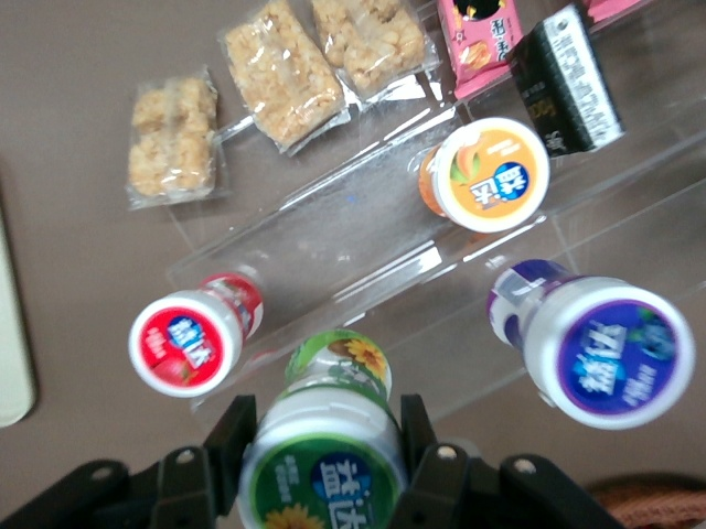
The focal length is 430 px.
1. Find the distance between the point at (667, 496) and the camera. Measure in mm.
364
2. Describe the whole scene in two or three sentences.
Several small white-lidded containers with colourful labels sit on and around clear plastic trays on a brownish surface. Clear-wrapped pale, crispy-looking snacks are at the upper left, with a pink packet and a dark box at the upper right. A black gripper reaches in from the bottom edge around a container with a green label.
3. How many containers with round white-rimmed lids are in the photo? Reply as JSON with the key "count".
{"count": 4}
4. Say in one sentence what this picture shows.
A black gripper is at a green-labelled container, with other small containers, wrapped snacks and clear plastic trays on a brownish surface.
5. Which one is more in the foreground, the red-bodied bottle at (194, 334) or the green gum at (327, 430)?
green gum
